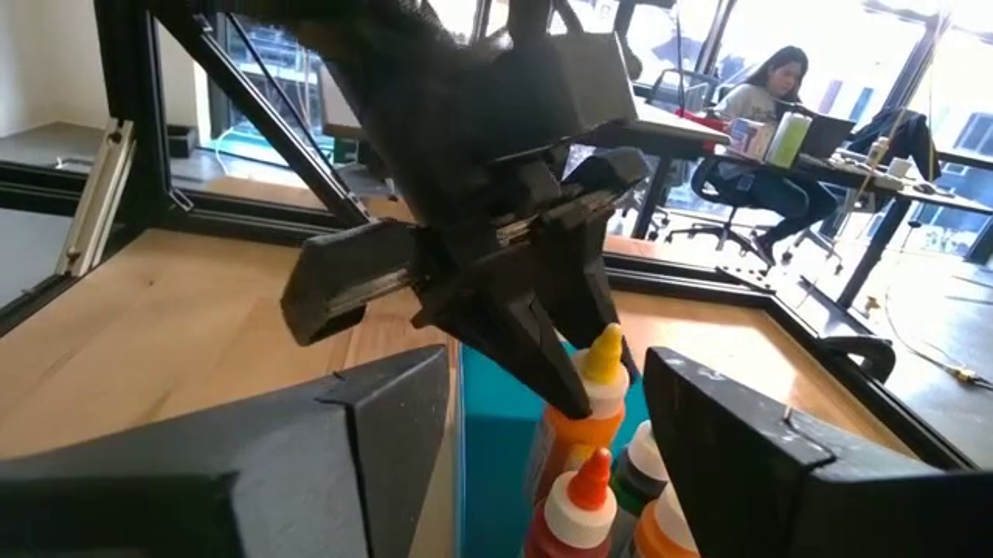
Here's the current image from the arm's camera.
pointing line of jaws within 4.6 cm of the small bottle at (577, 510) no
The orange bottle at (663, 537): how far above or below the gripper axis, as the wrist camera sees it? 12.2 cm down
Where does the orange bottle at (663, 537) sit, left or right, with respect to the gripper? right
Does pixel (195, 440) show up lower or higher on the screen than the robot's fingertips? lower
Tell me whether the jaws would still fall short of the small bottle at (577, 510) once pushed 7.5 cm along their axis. no
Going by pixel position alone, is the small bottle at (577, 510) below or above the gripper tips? below
